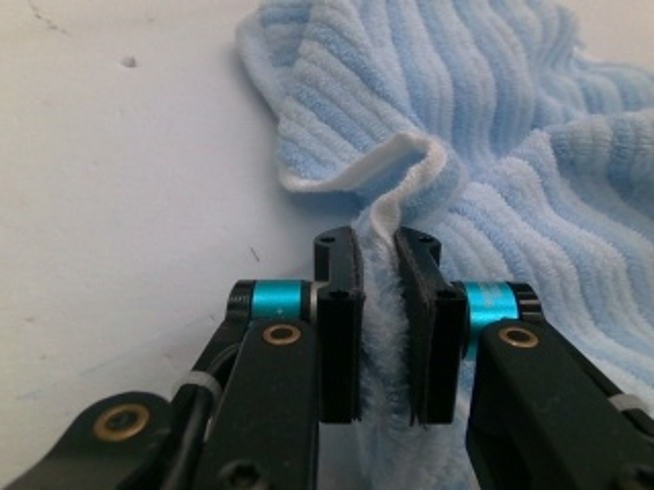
The surface at (272, 358) and the surface at (195, 70) differ in depth, and the closer of them is the surface at (272, 358).
The range from the camera to the surface at (176, 378) is 11 centimeters.
Relative to the surface at (456, 374), the surface at (366, 54) is further back by 8 centimeters.
The surface at (201, 411) is at a depth of 6 centimeters.
